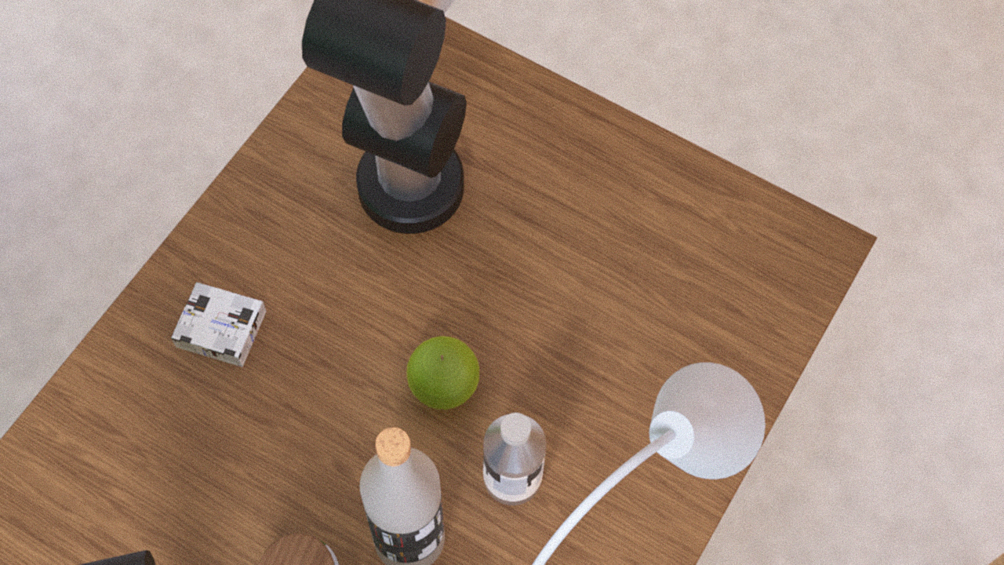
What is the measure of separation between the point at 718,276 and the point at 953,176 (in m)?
1.231

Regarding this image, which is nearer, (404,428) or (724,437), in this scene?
(724,437)

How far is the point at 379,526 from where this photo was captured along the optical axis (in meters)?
1.298

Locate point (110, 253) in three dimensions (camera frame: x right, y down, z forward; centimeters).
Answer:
(-73.3, -5.4, 253.7)

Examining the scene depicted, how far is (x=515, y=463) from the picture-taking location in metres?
1.363

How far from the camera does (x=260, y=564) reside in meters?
1.333

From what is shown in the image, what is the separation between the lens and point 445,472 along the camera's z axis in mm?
1484

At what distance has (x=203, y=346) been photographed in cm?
151.6

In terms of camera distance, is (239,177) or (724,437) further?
(239,177)

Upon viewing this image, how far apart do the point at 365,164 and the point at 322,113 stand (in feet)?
0.386

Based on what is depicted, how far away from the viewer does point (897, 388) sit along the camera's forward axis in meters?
2.438

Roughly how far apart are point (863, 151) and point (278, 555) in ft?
5.573

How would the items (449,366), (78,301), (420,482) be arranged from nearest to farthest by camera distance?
(420,482) → (449,366) → (78,301)

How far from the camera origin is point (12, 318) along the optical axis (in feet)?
8.120

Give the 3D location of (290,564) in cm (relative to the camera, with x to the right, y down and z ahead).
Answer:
(-20.8, 27.8, 133.4)

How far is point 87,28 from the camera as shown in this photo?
108.78 inches

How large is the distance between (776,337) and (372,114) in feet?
1.745
